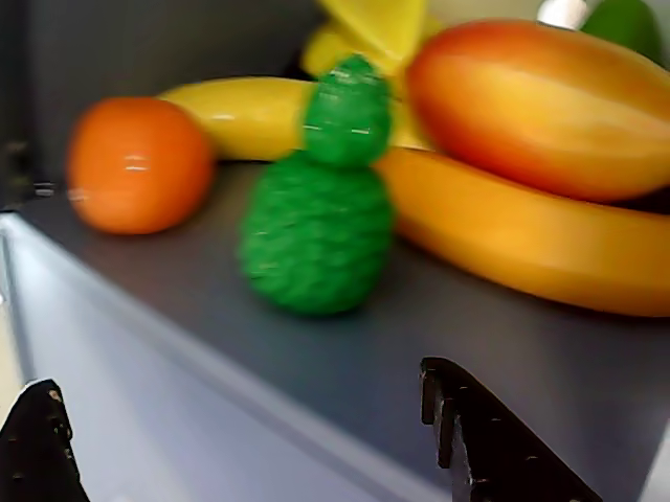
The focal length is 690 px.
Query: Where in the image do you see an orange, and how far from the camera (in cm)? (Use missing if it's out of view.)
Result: 135,161, 22.2 centimeters
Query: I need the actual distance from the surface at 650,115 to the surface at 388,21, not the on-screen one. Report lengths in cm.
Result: around 13.3 centimeters
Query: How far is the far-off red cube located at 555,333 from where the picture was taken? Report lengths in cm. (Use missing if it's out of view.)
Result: missing
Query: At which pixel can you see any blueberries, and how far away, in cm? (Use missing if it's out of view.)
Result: missing
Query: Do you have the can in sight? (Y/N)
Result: N
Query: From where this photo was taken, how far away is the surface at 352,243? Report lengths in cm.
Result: around 17.8 centimeters
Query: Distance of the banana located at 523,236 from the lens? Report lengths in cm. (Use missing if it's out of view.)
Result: around 19.8 centimeters
